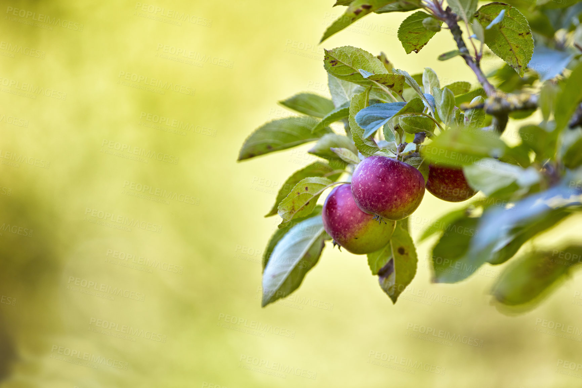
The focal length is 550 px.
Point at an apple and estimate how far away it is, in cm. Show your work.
Pixel: (387, 187)
Endpoints: (351, 176), (422, 198)
Apparent size = sqrt((422 - 351)**2 + (198 - 176)**2) = 74 px
True size ~ 6.1 cm
Distance = focal length * true size / apparent size = 550 * 6.1 / 74 = 45.3 cm
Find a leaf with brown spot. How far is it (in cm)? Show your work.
Pixel: (281, 136)
Endpoints: (240, 148), (327, 127)
Apparent size = sqrt((327 - 240)**2 + (148 - 127)**2) = 89 px
True size ~ 9.4 cm
Distance = focal length * true size / apparent size = 550 * 9.4 / 89 = 58.1 cm
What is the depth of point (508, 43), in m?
0.486
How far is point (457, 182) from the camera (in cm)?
45.5
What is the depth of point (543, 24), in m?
0.628
